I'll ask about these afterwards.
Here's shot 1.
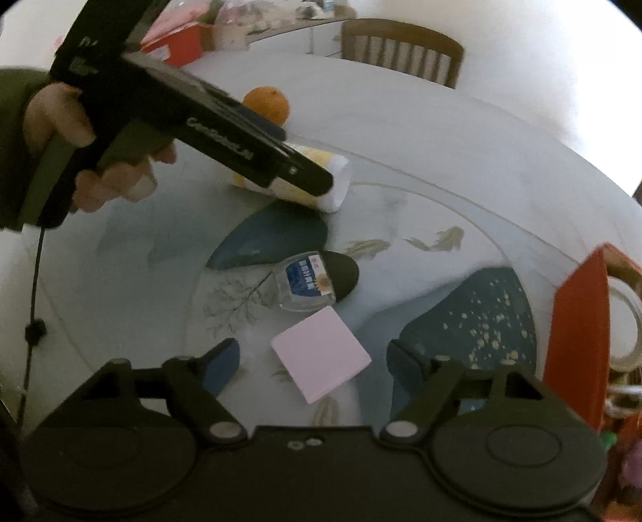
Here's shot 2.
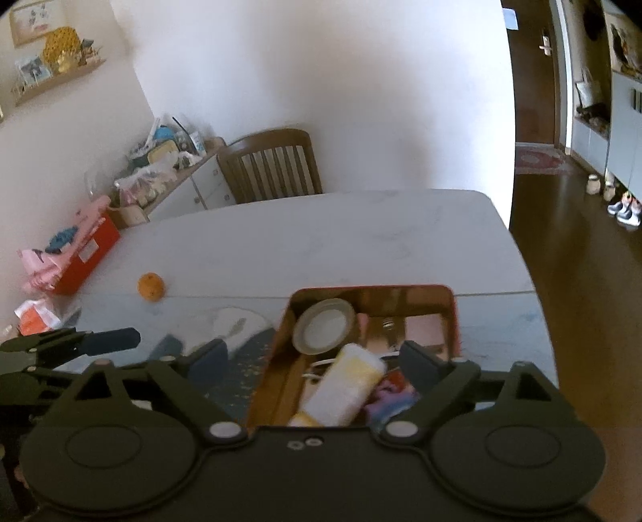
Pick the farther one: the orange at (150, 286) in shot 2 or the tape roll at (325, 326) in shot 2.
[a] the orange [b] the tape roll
[a] the orange
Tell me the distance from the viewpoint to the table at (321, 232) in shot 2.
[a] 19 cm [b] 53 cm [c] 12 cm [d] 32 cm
[b] 53 cm
